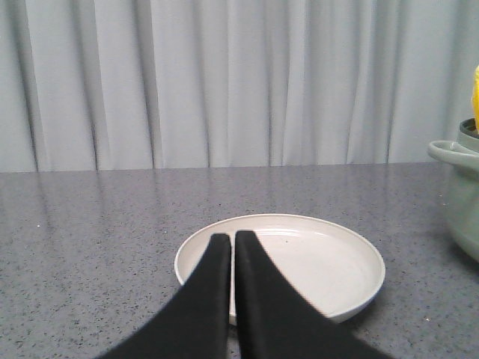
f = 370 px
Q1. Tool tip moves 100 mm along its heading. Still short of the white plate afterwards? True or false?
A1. True

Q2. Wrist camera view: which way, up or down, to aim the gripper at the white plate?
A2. Down, in the image.

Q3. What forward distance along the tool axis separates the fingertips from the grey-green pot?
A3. Approximately 205 mm.

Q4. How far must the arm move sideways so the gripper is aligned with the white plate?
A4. 105 mm to the right, roughly.

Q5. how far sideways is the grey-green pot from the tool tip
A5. 203 mm to the right, approximately.

